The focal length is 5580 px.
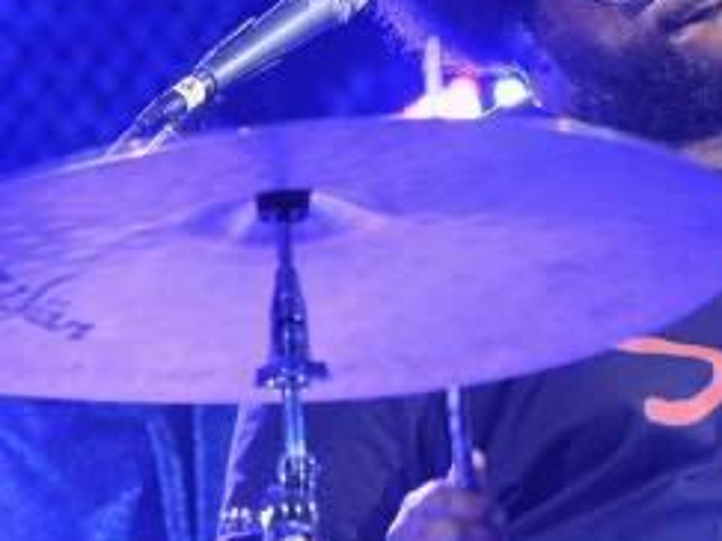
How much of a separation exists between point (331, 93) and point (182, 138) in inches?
205

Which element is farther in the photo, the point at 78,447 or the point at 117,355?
the point at 78,447

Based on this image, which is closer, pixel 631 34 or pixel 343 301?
pixel 343 301

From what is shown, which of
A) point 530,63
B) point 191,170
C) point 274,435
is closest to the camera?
point 191,170

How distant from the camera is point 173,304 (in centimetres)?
529

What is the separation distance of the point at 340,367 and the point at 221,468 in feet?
10.6

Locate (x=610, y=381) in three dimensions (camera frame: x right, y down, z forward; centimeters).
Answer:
(30, 13, 672)

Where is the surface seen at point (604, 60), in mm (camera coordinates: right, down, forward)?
(316, -272, 7240)

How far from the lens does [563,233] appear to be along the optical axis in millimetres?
5028

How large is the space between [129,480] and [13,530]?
213 mm

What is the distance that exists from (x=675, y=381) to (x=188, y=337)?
4.62 feet

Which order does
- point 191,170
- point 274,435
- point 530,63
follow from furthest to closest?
point 530,63
point 274,435
point 191,170

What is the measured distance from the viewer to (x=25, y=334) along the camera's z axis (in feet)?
17.1

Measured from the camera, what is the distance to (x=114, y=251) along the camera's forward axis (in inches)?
197

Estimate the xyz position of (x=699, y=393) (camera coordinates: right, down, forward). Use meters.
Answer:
(0.40, 0.15, 6.67)

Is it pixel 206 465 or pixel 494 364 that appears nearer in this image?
pixel 494 364

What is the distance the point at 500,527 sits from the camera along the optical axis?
494 centimetres

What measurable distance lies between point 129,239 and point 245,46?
4.02 ft

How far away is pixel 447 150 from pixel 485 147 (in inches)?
1.3

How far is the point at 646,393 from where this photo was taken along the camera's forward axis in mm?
6682

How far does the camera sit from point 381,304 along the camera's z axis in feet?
17.6

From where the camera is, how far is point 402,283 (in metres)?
5.30

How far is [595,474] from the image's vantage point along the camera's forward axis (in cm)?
664
